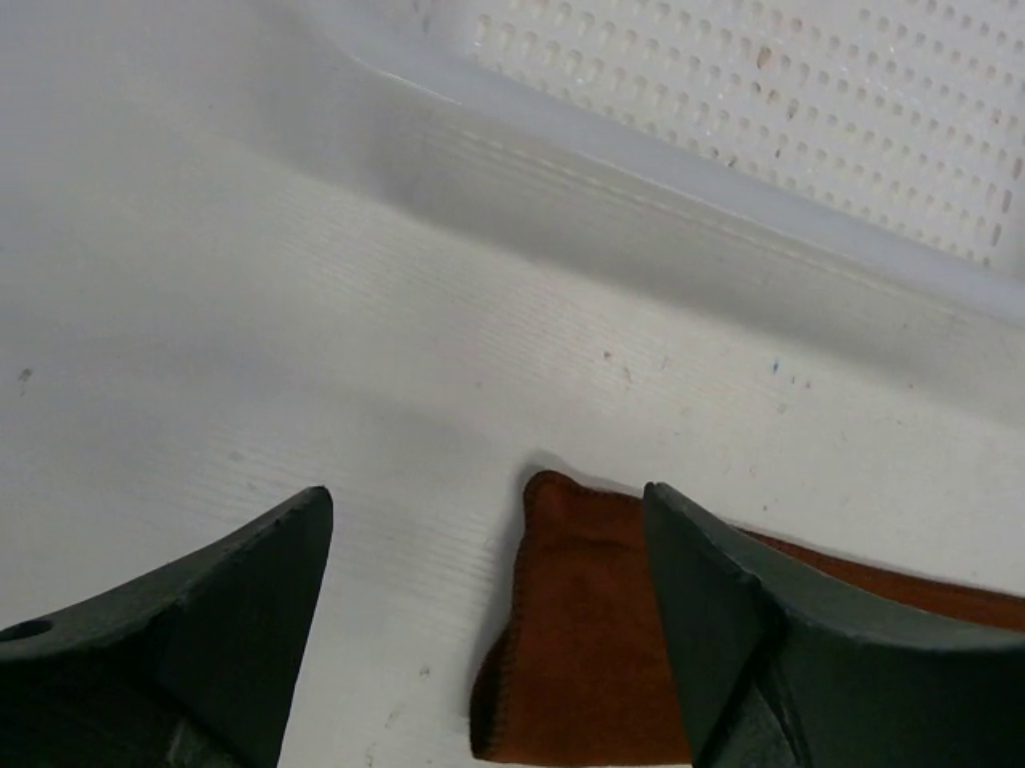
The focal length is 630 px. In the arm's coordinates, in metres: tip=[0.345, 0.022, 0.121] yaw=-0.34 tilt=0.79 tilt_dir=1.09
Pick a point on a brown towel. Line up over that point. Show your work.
Brown towel: pixel (574, 688)
Going straight down, the gripper lands at: (462, 432)
Error right in the image ≈ 0.047 m
Error up in the image ≈ -0.111 m
Image right, in the arm's axes = (cos(yaw), sin(yaw)) = (cos(-0.34), sin(-0.34)) = (0.943, -0.333)
Image up, in the arm's axes = (-sin(yaw), cos(yaw)) = (0.333, 0.943)
Move = error right * image right + error up * image up = 0.047 * (0.943, -0.333) + (-0.111) * (0.333, 0.943) = (0.007, -0.120) m
New position = tip + move = (0.345, 0.022) + (0.007, -0.120) = (0.352, -0.098) m
Distance to move = sqrt(0.007^2 + (-0.120)^2) = 0.120 m
Lined up to begin with (within 0.02 m)? 0.120 >= 0.02, so no
